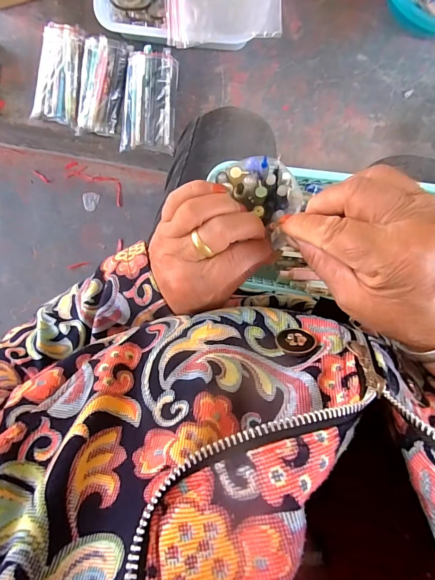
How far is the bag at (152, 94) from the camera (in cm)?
60.8
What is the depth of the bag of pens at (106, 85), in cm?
61.6
